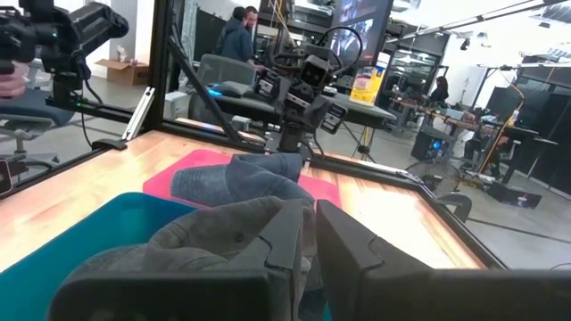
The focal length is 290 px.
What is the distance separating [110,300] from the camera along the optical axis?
0.113 feet

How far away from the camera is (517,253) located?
2.41m

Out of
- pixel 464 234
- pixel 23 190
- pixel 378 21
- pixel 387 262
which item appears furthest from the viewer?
pixel 378 21

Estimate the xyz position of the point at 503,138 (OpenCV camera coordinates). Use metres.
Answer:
(2.842, -0.302, 3.722)

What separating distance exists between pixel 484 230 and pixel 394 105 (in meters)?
2.67

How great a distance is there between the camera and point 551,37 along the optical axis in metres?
3.81

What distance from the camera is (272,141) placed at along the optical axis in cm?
77.1

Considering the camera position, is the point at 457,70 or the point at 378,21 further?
the point at 457,70

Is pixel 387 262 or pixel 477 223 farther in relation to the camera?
pixel 477 223

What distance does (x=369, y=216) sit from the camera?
0.57 meters

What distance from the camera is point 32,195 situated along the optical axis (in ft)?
1.27

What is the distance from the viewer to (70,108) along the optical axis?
75.8cm

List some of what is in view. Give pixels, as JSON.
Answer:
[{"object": "grey hat", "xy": [214, 236]}]

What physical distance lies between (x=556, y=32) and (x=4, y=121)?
571.8cm

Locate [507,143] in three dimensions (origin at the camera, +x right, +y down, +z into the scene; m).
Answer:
(2.894, -0.244, 3.729)

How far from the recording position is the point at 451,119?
400.8 centimetres

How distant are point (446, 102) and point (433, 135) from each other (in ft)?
3.21

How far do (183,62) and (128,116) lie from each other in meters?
0.21
